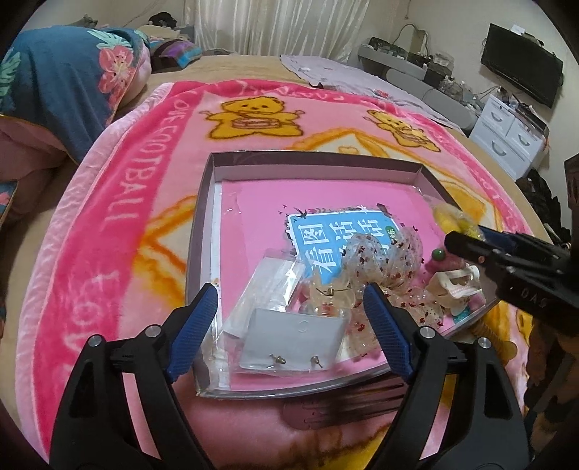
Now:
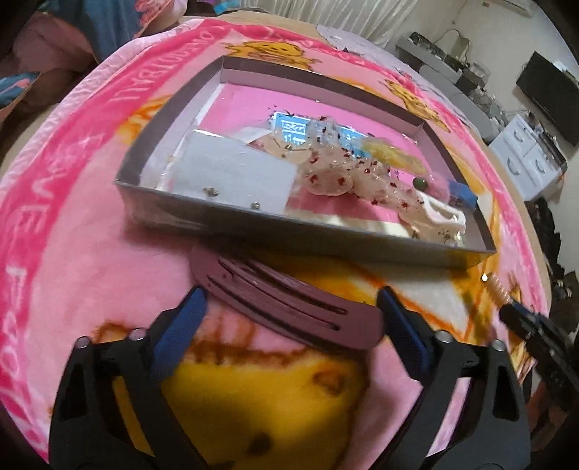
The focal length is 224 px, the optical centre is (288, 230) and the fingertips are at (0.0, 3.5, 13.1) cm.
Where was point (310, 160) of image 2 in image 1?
[355, 305]
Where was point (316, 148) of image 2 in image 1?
[356, 285]
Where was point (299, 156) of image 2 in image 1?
[342, 296]
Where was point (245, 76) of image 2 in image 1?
[241, 171]
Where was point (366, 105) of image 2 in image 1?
[366, 169]
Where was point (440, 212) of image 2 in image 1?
[459, 282]
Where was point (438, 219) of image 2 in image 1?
[459, 293]
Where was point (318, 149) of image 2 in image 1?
[358, 286]
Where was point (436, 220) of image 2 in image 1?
[458, 295]
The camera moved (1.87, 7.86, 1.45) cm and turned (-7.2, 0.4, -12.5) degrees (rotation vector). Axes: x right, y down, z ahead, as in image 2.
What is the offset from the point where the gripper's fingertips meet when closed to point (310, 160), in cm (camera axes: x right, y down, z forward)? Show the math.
Same point in image 1: (355, 305)
Lens distortion: small
Corrected for the turn = (355, 305) rotated by (7.2, -0.4, 12.5) degrees = (337, 287)
Disparity in y = 287 − 160 = 127 px
Pixels from centre = 287 − 230 = 57 px
Depth = (focal length × move down − pixels from centre × move ahead) ÷ disparity = (224 × 7.86 − 57 × 1.45) ÷ 127 = (1760.64 − 82.65) ÷ 127 = 1677.99 ÷ 127 = 13.2 cm
Right of the camera ≈ 1.3 cm
Down from the camera ≈ -4.3 cm
Offset = (right, down, depth) − fingertips = (1.3, -4.3, 13.2) − (0.0, 3.5, 13.1) = (1.3, -7.8, 0.1) cm
Between the fingers? no
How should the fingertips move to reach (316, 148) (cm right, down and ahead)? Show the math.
Same point in image 1: (356, 285)
Lens distortion: small
Corrected for the turn = (356, 285) rotated by (7.2, -0.4, 12.5) degrees = (342, 269)
Disparity in y = 269 − 148 = 121 px
Pixels from centre = 269 − 230 = 39 px
Depth = (focal length × move down − pixels from centre × move ahead) ÷ disparity = (224 × 7.86 − 39 × 1.45) ÷ 121 = (1760.64 − 56.55) ÷ 121 = 1704.09 ÷ 121 = 14.1 cm
Right of the camera ≈ 1.8 cm
Down from the camera ≈ -5.4 cm
Offset = (right, down, depth) − fingertips = (1.8, -5.4, 14.1) − (0.0, 3.5, 13.1) = (1.8, -8.9, 1.0) cm
Between the fingers? no
